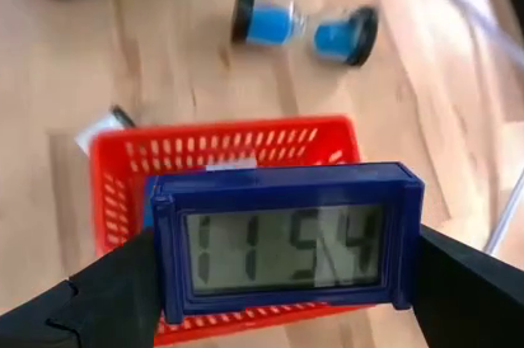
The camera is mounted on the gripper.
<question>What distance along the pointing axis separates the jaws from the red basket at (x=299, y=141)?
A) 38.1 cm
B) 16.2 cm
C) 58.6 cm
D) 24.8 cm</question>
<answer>B)</answer>
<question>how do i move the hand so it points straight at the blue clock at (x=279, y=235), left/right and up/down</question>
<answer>Left: 0.5 cm / up: 1.0 cm.</answer>
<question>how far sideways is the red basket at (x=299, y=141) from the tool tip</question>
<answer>Right: 1.9 cm.</answer>
